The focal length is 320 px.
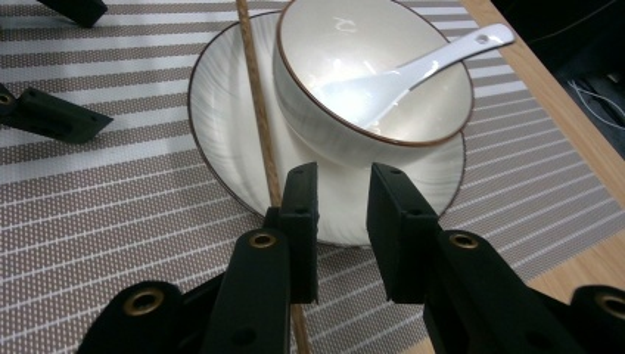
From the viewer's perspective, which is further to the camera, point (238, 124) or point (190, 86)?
point (238, 124)

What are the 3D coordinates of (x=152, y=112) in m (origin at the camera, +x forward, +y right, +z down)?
(0.204, -0.102, -0.041)

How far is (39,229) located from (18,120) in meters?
0.054

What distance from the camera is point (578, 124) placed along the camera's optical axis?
0.322 meters

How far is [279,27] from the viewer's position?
15.9 cm

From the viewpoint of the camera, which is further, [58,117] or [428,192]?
[428,192]

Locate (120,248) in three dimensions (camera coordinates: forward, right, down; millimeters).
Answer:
(164, -98, 37)

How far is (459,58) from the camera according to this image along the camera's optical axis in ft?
0.614

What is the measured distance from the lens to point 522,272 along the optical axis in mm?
221

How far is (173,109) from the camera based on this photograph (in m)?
0.209

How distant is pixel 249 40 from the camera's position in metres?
0.220

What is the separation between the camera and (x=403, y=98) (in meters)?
0.196

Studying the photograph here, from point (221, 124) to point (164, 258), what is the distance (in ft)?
0.276

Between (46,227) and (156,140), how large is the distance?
71 mm

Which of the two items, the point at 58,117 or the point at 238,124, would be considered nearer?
the point at 58,117

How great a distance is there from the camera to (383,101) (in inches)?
7.81

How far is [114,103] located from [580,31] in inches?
54.21

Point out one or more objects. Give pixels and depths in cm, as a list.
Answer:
- white spoon [413, 70]: 19.6 cm
- white plate [223, 124]: 19.9 cm
- white bowl [325, 44]: 20.3 cm
